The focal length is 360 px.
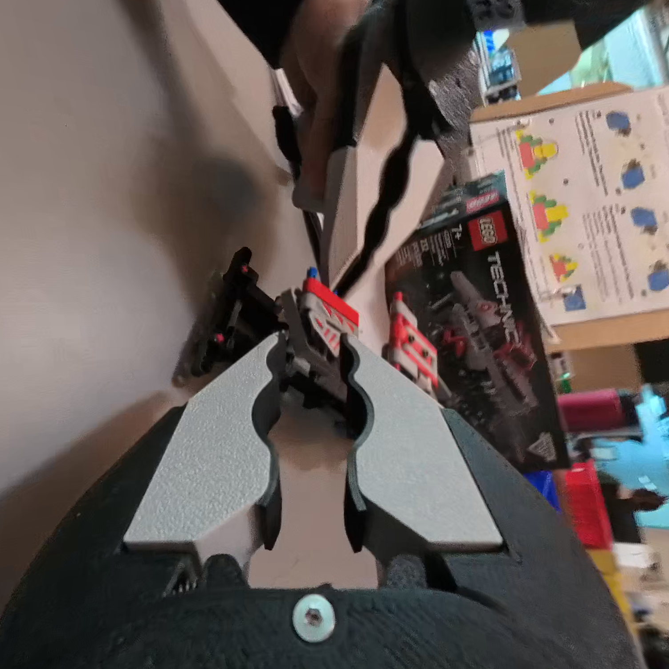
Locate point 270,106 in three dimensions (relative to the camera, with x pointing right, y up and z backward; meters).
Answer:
(-0.054, 0.182, -0.309)

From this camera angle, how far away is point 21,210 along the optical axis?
134mm

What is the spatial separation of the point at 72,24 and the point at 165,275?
11.9 cm

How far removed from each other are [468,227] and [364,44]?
0.240 meters

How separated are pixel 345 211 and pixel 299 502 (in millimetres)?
174

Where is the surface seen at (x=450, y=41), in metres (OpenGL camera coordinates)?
(0.057, 0.144, -0.200)

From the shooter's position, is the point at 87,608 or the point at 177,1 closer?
the point at 87,608

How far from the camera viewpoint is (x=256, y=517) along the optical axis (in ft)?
0.216

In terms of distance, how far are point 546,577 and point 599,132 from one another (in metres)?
0.610

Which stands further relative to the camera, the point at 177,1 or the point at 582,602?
the point at 177,1

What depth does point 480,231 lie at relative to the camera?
1.211 ft

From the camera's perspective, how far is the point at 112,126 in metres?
0.178

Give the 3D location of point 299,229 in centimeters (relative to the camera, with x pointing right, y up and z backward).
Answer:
(-3.0, 8.3, -30.2)

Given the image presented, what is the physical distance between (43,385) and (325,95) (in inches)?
7.41

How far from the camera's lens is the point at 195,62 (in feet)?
0.796

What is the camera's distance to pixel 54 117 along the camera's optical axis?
0.509ft

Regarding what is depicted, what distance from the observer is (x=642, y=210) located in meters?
0.479

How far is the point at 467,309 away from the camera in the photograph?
0.379 m

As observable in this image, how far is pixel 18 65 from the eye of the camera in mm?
149

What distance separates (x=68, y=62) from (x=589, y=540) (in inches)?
77.59
